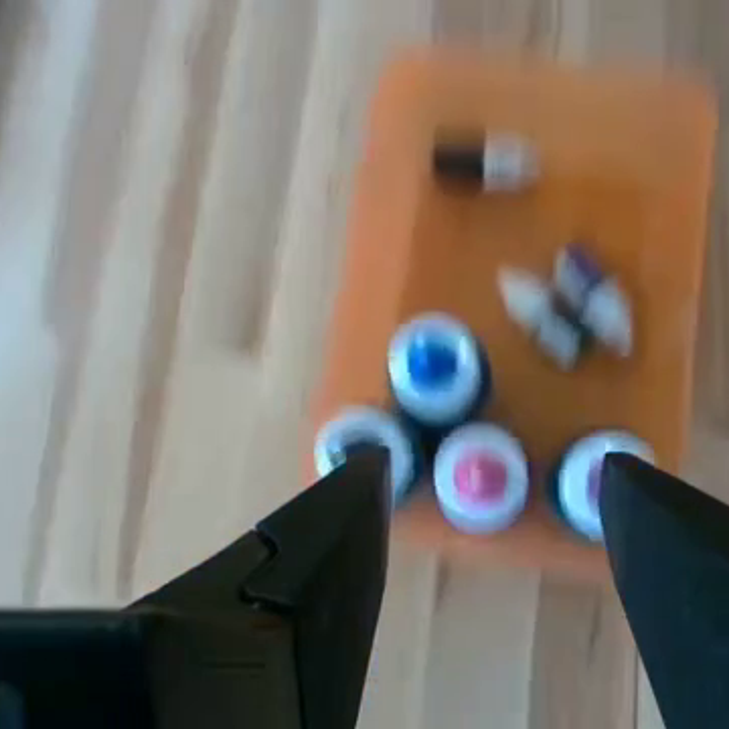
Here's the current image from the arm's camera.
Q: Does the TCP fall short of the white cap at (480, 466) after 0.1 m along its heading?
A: No
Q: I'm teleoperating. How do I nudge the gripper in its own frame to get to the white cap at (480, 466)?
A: 0.001 m to the left / 0.033 m down / 0.068 m forward
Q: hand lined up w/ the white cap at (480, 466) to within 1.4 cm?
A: No
